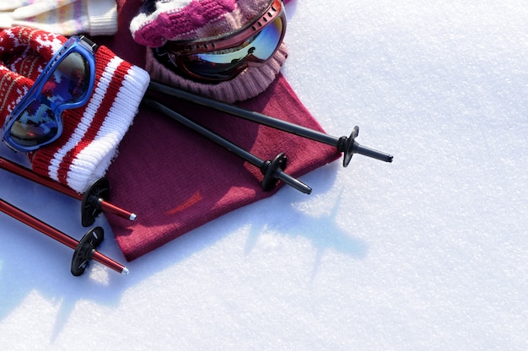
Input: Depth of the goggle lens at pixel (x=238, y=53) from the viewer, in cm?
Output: The depth is 143.0 cm.
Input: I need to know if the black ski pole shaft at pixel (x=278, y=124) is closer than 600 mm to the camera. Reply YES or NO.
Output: NO
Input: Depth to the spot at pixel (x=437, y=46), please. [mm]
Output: 1583 mm from the camera.
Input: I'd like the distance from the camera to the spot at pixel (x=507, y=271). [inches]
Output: Roughly 55.9 in.
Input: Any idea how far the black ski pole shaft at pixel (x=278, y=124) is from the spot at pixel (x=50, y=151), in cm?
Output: Estimated: 36.2 cm.
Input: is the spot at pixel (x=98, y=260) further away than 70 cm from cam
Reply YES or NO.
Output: YES
